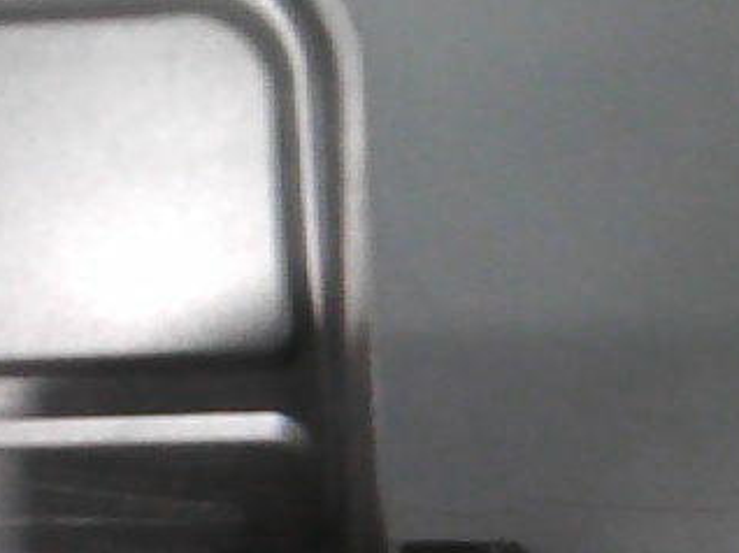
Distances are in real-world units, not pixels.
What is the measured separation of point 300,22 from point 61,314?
42 millimetres

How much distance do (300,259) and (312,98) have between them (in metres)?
0.02

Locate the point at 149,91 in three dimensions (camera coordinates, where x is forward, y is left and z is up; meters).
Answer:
(0.122, 0.023, 0.020)

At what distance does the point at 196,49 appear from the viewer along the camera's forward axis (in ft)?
0.39

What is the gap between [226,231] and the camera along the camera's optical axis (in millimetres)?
124

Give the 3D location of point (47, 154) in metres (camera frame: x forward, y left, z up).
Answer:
(0.126, 0.035, 0.013)

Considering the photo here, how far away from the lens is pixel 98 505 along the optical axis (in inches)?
5.13

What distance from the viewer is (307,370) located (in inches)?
4.90

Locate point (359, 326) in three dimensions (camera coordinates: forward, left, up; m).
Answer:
(0.118, 0.001, -0.005)

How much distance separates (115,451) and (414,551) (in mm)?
38

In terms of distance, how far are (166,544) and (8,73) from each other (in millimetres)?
55

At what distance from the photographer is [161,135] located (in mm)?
124

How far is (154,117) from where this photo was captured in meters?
0.12

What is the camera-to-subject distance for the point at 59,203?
12.6 centimetres

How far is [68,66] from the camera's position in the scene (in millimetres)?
122

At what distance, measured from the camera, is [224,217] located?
124 mm

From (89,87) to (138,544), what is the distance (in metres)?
0.05

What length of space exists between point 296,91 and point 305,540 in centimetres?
4.8
